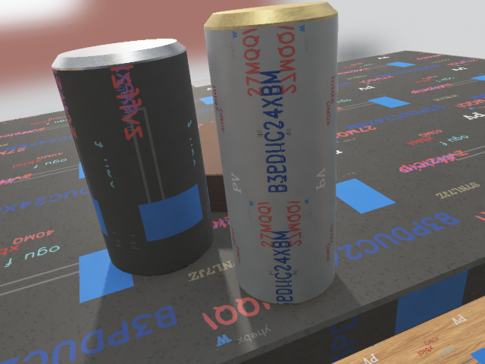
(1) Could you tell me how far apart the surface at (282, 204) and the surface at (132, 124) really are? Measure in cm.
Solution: Around 7.8 centimetres.
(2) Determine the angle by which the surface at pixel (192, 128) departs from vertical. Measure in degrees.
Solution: Around 0 deg.
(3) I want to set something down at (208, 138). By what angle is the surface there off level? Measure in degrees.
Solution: Around 0 deg.
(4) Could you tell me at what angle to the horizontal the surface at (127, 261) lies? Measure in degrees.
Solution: Around 90 deg.
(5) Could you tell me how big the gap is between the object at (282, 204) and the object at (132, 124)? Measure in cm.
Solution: Around 2.3 centimetres.
